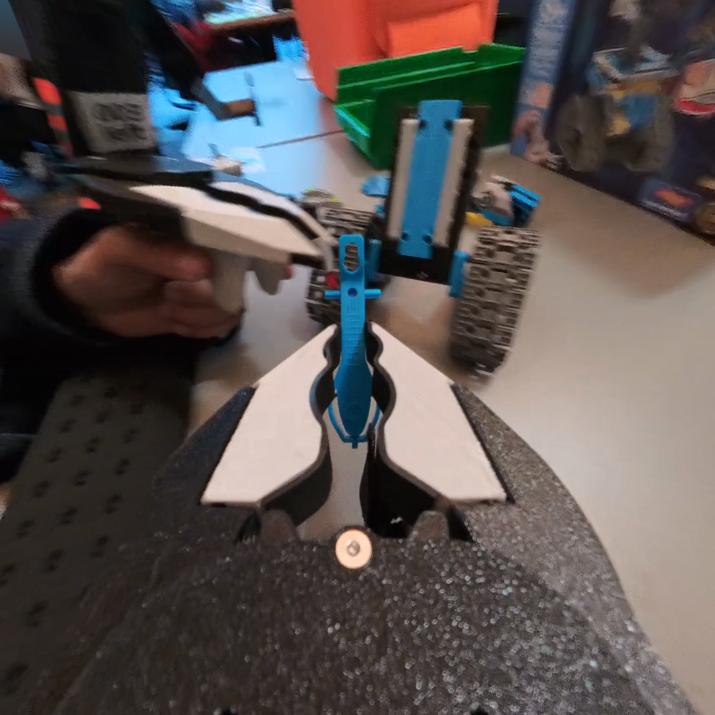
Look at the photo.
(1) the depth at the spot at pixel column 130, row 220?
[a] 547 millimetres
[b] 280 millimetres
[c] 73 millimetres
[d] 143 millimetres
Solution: d
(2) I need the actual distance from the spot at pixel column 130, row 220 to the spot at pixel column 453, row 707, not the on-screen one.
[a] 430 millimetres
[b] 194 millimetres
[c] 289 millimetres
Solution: b
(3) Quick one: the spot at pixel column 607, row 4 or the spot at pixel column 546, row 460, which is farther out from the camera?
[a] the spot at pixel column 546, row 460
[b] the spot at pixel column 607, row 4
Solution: b
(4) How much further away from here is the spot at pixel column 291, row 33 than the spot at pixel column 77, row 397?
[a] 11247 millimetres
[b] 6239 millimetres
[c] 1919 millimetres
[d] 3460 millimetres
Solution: c
